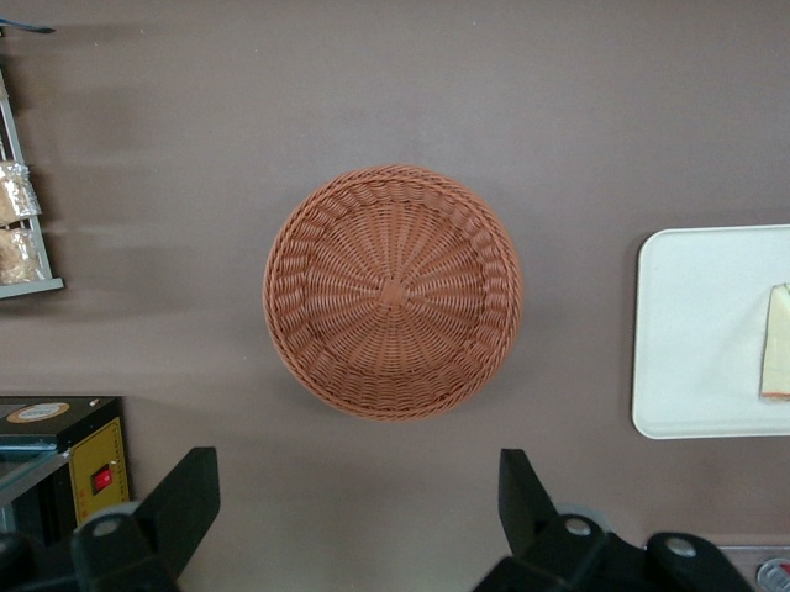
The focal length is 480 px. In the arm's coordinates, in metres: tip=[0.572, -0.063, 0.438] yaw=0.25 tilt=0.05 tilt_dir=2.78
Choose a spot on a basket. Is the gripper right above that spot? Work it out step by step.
Basket: pixel (393, 289)
Spot straight below the gripper: (401, 298)
Error right in the picture ≈ -0.010 m
Error up in the picture ≈ 0.011 m
Picture right, in the arm's axes = (cos(yaw), sin(yaw)) = (cos(0.25), sin(0.25)) = (0.969, 0.247)
Picture up, in the arm's axes = (-sin(yaw), cos(yaw)) = (-0.247, 0.969)
Move = error right × picture right + error up × picture up = -0.010 × (0.969, 0.247) + 0.011 × (-0.247, 0.969) = (-0.012, 0.008) m
Goal = tip + move = (0.572, -0.063) + (-0.012, 0.008) = (0.560, -0.055) m
Length of the move = √((-0.012)² + 0.008²) = 0.014 m
Lined up (within 0.02 m)? 0.014 < 0.02, so yes
